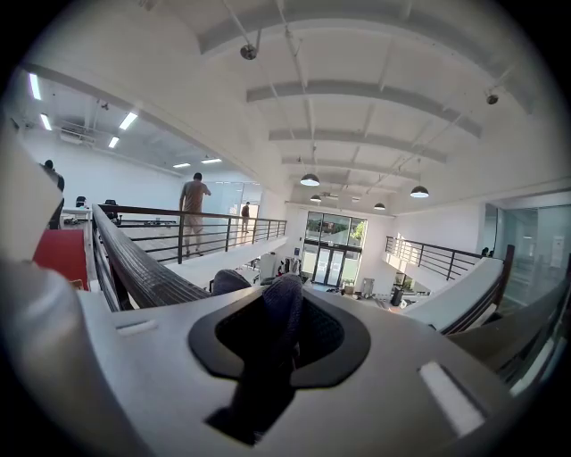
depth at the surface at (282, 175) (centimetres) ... 568.0
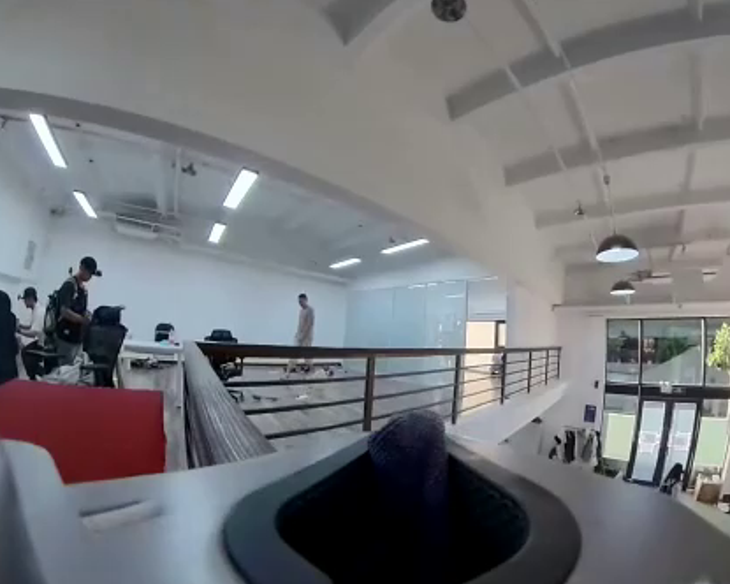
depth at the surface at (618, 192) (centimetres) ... 294.7
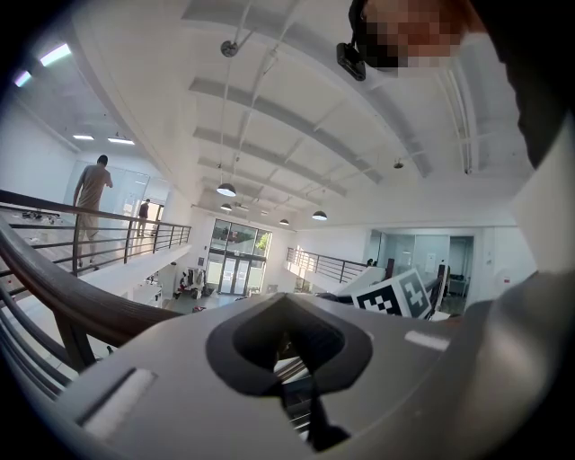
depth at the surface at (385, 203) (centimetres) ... 358.2
